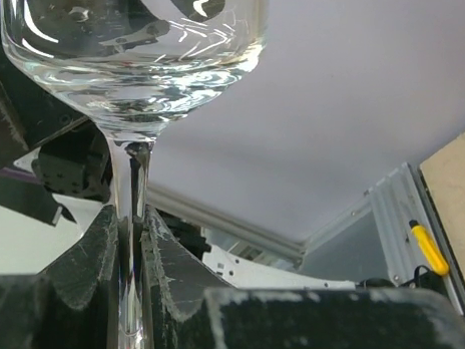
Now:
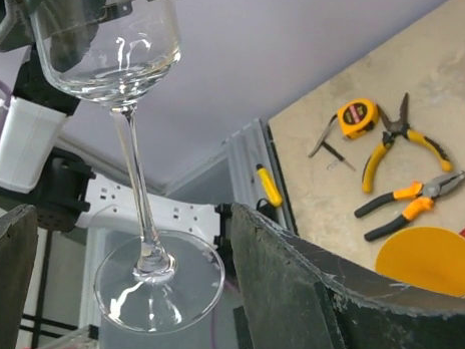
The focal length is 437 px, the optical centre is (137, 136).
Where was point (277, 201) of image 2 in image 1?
[441, 268]
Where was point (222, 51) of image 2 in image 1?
[346, 95]
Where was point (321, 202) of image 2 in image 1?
out of view
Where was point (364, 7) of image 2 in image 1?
out of view
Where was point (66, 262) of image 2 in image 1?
hidden
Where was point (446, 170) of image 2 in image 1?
out of view
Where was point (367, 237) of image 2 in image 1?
out of view
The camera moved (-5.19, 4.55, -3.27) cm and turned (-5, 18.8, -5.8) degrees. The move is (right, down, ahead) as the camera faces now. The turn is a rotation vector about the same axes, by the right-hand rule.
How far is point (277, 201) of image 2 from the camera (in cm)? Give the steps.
Match in image 1: (441, 268)
Lens distortion: too large to triangulate
Depth by eye: about 73.0 cm
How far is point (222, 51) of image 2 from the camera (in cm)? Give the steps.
Match in image 1: (346, 95)
Lens distortion: small
Without the rotation = (346, 95) rotated by (5, -18.8, 5.8) degrees = (195, 74)
Shift in x = 195 - 222 = -27 px
Pixels from centre = 195 - 137 = 58 px
Depth = (focal length * move right - pixels from centre * move ahead) / shift = (437 * (-5.19) - 58 * (-3.27)) / (-27) = (-2268.03 - (-189.66)) / (-27) = -2078.37 / (-27) = 77.0 cm
